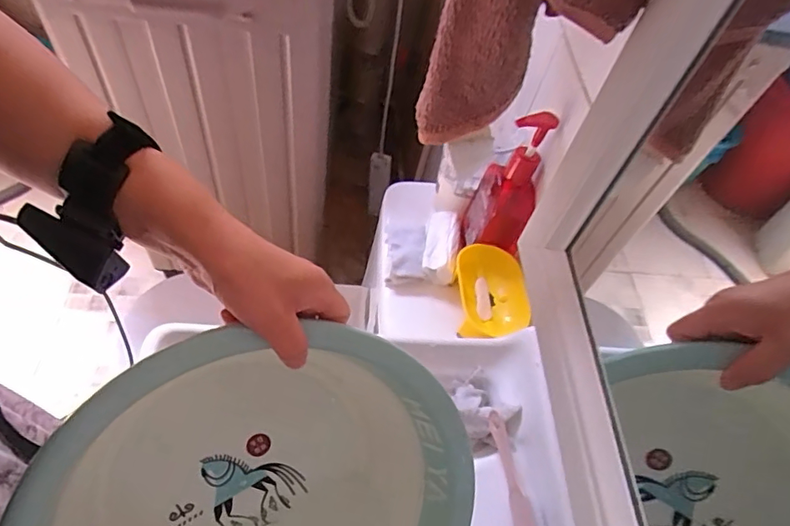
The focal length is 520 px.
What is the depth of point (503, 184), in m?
0.660
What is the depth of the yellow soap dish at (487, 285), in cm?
70.7
